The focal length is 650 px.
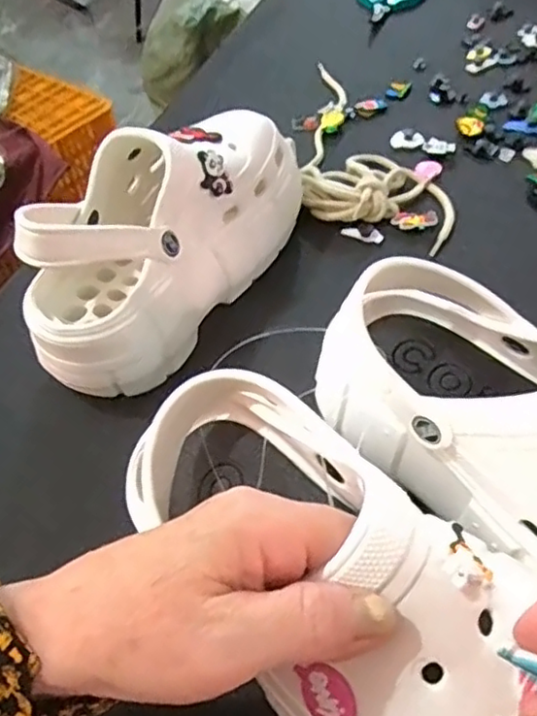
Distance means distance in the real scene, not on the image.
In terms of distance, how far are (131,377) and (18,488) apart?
0.142 metres

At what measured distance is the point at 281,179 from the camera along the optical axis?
0.480 metres

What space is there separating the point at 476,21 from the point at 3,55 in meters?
1.130

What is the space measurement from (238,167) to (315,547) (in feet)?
1.040

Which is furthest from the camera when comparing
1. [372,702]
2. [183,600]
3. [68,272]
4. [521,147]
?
[521,147]

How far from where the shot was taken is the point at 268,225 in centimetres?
47.3

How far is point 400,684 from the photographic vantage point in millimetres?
207

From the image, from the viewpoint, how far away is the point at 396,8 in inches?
30.56

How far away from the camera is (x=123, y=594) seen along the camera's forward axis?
18.8 centimetres

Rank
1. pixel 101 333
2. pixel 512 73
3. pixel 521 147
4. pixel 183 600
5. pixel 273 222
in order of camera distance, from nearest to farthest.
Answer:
pixel 183 600, pixel 101 333, pixel 273 222, pixel 521 147, pixel 512 73

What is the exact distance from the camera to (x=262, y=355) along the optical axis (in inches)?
17.84

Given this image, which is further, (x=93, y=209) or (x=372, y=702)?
(x=93, y=209)

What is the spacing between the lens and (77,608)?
191mm

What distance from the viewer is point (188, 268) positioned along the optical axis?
1.372ft

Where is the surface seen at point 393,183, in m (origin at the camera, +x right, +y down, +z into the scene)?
(0.104, -0.146, 0.551)

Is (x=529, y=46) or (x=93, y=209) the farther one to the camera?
(x=529, y=46)

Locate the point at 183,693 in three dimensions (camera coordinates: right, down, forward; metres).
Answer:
(-0.025, 0.097, 0.183)

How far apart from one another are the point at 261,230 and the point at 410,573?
1.015 ft

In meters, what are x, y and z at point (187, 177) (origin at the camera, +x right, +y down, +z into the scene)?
(-0.051, -0.114, 0.410)

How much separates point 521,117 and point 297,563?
1.794 ft

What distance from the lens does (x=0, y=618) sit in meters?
0.194

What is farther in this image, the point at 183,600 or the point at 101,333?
the point at 101,333
